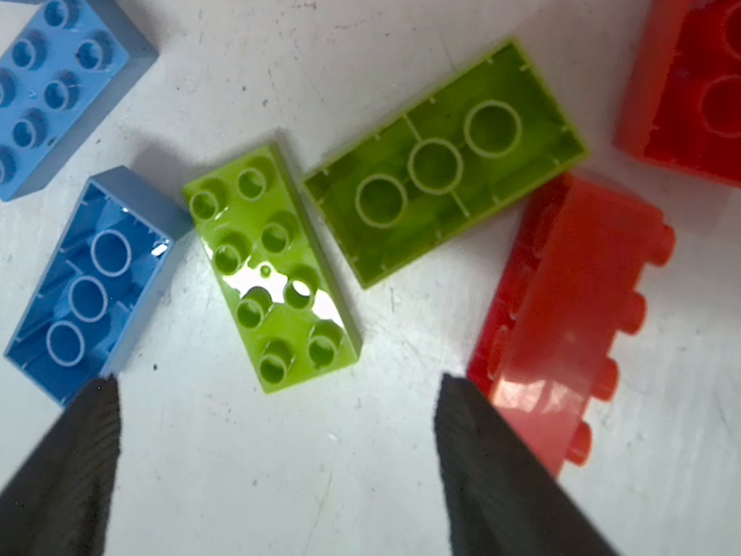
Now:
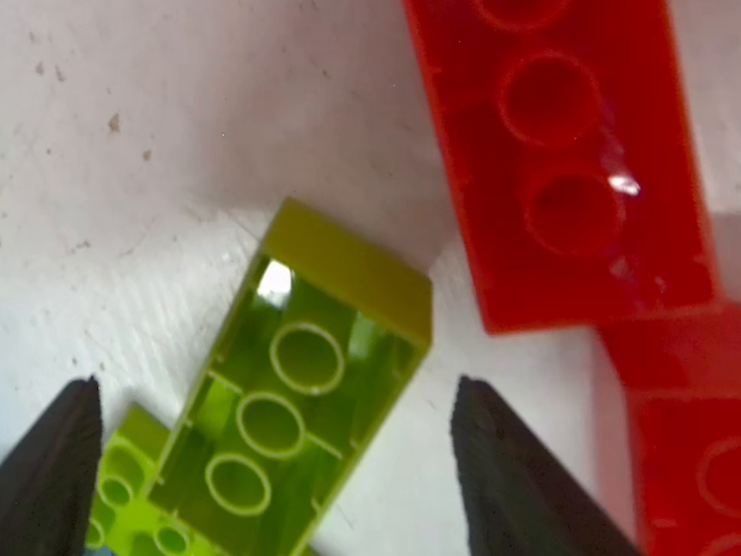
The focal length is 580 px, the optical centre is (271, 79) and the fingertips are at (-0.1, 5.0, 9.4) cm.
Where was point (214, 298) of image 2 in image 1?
[392, 90]
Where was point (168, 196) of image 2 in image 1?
[401, 1]
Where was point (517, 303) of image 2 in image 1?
[666, 147]
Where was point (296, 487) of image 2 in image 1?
[426, 220]
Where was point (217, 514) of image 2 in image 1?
[350, 217]
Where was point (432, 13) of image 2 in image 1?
out of view
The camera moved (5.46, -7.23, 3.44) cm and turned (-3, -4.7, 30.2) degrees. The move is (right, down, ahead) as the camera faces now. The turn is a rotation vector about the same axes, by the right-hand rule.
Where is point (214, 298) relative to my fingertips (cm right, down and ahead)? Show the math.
Same point in image 1: (392, 90)
Lens distortion: small
With the camera's turn undone = (392, 90) rotated by (3, 4.7, -30.2) degrees = (422, -15)
Parallax in y = -15 - 298 = -313 px
Pixels from centre = -15 - 79 = -94 px
Depth = (focal length · move down - pixels from centre · move ahead) / parallax = (580 · (-7.23) - (-94) · 3.44) / (-313) = (-4193.4 - (-323.36)) / (-313) = -3870.04 / (-313) = 12.4 cm
Right of the camera ≈ -1.2 cm
Down from the camera ≈ 4.4 cm
Offset = (right, down, depth) - fingertips = (-1.2, 4.4, 12.4) - (-0.1, 5.0, 9.4) = (-1.1, -0.6, 3.0) cm
Between the fingers? no
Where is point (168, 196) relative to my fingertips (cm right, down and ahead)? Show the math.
Same point in image 1: (401, 1)
Lens distortion: small
With the camera's turn undone = (401, 1) rotated by (3, 4.7, -30.2) degrees = (384, -100)
Parallax in y = -100 - 196 = -296 px
Pixels from centre = -100 - 79 = -179 px
Depth = (focal length · move down - pixels from centre · move ahead) / parallax = (580 · (-7.23) - (-179) · 3.44) / (-296) = (-4193.4 - (-615.76)) / (-296) = -3577.64 / (-296) = 12.1 cm
Right of the camera = (x - centre x) · depth / focal length = (168 - 271) · 12.1 / 580 = -2.1 cm
Down from the camera = (y - centre y) · depth / focal length = (196 - 79) · 12.1 / 580 = 2.4 cm
Offset = (right, down, depth) - fingertips = (-2.1, 2.4, 12.1) - (-0.1, 5.0, 9.4) = (-2.0, -2.6, 2.7) cm
Between the fingers? no
